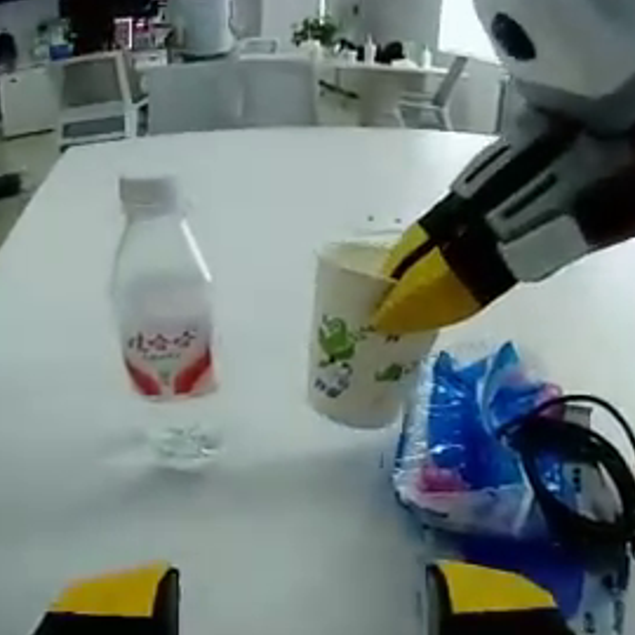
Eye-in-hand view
How wide is the bottle at <161, 281> where the fingers would close on it in cm?
=> 4.5
the depth at the bottle at <161, 281> in cm?
=> 21.8
